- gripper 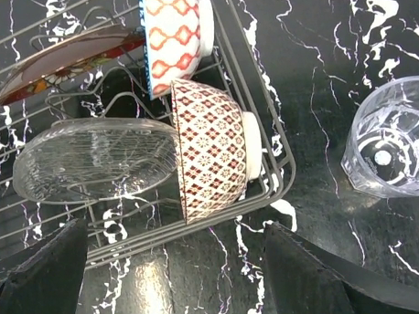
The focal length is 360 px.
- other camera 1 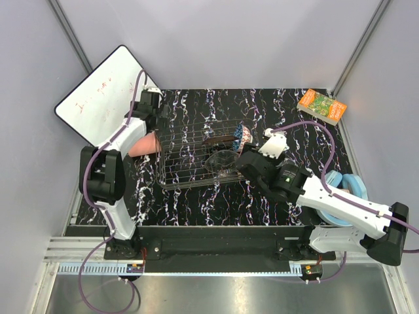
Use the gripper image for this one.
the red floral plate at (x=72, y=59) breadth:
2.7 centimetres.
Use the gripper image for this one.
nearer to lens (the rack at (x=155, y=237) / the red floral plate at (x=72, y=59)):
The red floral plate.
